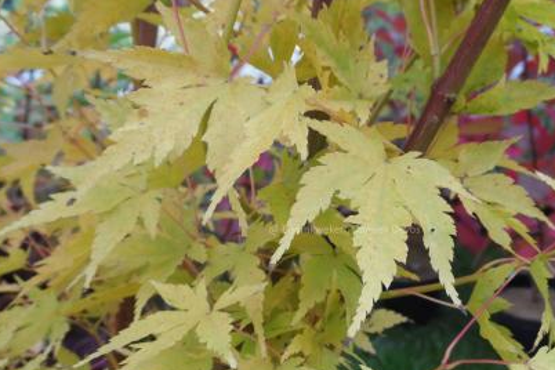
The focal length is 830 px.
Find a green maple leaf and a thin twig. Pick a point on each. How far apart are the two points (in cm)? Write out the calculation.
Green maple leaf: pixel (380, 209), depth ≈ 25.5 cm
Thin twig: pixel (173, 2), depth ≈ 27.3 cm
Difference across the image ≈ 9.6 cm
Depth difference = 27.3 - 25.5 = 1.8 cm
Distance = √(difference across the image² + depth difference²) = √(9.6² + 1.8²) = 9.8 cm
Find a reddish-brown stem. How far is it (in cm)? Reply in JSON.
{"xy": [468, 47], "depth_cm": 28.9}
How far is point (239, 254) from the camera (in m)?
0.296
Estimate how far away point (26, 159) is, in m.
0.366
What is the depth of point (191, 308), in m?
0.278
